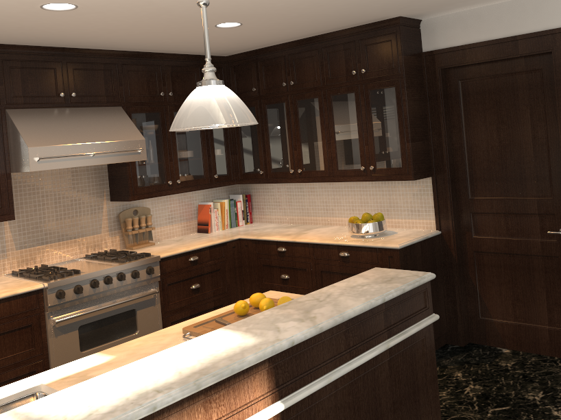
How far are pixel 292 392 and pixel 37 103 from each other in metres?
3.33

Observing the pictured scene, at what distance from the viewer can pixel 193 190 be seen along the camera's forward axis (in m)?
5.55

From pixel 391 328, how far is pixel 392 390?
9.7 inches

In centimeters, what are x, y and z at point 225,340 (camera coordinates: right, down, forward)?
(-18, 43, 210)

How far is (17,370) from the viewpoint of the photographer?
418 cm

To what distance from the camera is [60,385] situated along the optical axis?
2.37 meters

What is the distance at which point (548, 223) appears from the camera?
432 cm

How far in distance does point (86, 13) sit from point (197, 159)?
7.24 feet

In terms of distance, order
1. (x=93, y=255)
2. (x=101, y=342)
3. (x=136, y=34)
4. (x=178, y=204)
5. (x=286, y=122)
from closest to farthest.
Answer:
(x=136, y=34)
(x=101, y=342)
(x=93, y=255)
(x=286, y=122)
(x=178, y=204)

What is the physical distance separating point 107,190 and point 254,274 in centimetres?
147

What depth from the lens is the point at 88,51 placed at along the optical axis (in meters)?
4.75

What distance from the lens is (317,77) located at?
16.6ft

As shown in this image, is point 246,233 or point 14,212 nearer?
point 14,212

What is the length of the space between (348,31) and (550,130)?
172 centimetres

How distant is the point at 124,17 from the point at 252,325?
2363 millimetres

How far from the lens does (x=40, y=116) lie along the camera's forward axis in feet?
14.6

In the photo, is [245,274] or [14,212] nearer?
[14,212]

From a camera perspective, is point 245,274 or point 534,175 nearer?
point 534,175

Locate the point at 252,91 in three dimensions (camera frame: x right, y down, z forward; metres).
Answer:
(-0.26, -1.11, 5.62)

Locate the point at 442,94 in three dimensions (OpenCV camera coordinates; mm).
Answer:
(1268, -901, 4620)

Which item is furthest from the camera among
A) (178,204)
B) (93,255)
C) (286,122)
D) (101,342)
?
(178,204)

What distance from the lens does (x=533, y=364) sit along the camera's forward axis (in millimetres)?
4372

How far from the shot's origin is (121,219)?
5.30 meters
